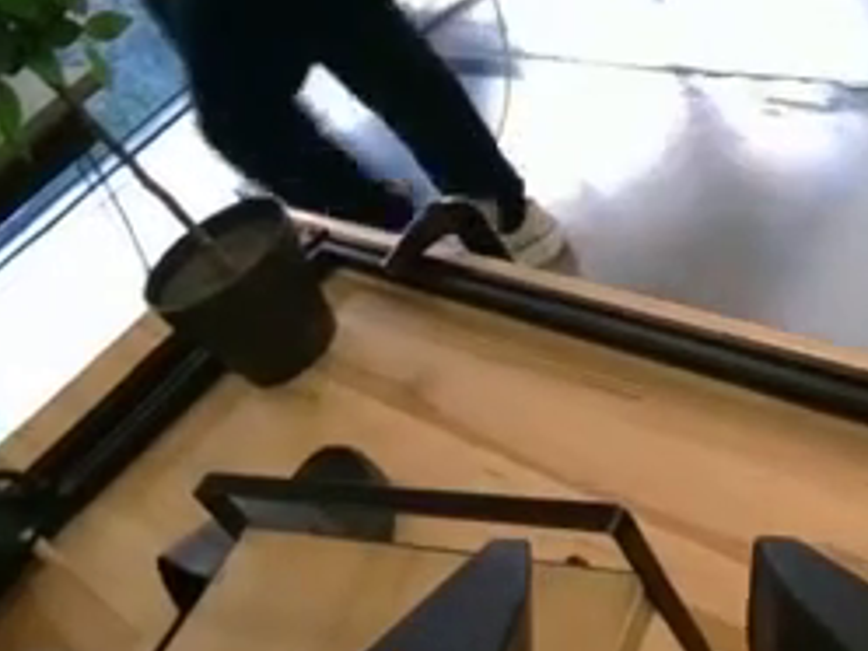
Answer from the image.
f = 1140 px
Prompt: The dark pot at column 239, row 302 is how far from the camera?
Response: 77.6 cm

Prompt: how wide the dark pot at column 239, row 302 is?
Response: 11.4 cm

